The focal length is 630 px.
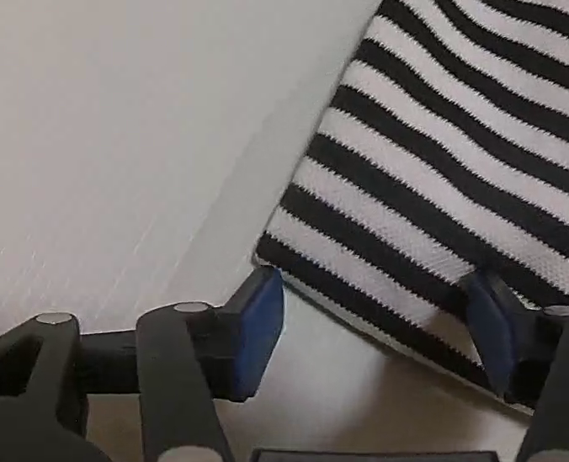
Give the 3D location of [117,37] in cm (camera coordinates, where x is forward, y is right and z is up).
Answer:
(18.6, -5.4, 5.9)

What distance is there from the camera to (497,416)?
183 millimetres

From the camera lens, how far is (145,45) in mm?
187

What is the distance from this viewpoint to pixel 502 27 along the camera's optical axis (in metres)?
0.19

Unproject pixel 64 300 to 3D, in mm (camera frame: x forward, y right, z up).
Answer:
(169, -62, -21)

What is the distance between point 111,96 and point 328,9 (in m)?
0.08

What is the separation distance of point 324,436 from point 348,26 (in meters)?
0.13

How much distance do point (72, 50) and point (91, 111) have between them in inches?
0.84

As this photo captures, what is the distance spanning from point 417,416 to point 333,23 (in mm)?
129

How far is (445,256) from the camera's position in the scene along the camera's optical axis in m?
0.18

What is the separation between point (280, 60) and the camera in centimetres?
19.5

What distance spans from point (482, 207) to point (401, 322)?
0.136 feet

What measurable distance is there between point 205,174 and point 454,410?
0.336 feet

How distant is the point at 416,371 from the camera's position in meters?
0.18

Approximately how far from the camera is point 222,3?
7.68 inches

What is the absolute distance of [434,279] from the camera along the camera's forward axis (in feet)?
0.58

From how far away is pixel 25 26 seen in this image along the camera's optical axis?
181 mm

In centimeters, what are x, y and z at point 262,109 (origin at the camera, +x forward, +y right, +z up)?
(19.1, -0.7, 3.7)
